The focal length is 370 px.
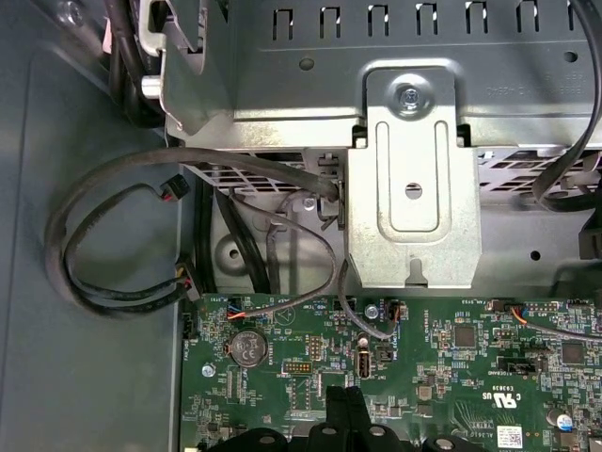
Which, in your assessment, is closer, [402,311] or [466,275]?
[466,275]

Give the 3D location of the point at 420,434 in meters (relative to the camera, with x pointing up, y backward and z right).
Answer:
(-0.114, -0.208, 0.068)

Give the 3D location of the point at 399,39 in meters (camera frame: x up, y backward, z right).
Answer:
(0.072, -0.139, 0.037)

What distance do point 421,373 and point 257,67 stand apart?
0.181 meters

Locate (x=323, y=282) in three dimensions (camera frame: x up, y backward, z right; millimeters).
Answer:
(-31, -229, 14)

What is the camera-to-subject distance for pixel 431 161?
0.448ft

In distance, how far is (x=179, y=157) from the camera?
0.129 m

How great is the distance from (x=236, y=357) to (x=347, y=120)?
0.478 feet

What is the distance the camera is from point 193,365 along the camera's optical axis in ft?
0.707

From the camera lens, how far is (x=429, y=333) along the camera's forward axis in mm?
212

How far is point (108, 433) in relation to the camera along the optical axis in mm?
159

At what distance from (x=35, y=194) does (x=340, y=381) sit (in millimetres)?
173

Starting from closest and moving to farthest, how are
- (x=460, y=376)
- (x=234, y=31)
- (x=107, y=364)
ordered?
(x=234, y=31) < (x=107, y=364) < (x=460, y=376)

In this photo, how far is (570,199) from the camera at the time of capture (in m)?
0.169

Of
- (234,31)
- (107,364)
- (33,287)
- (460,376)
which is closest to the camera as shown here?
(33,287)

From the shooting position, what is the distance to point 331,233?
0.761 feet

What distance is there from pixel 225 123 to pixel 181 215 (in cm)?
9.9

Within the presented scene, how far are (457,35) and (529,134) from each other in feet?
0.150

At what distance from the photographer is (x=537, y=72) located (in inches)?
5.39

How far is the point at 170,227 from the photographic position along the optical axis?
0.213m

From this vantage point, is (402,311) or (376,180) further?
(402,311)

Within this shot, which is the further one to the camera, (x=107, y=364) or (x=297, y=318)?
(x=297, y=318)

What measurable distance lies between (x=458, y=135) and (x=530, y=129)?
0.087 ft
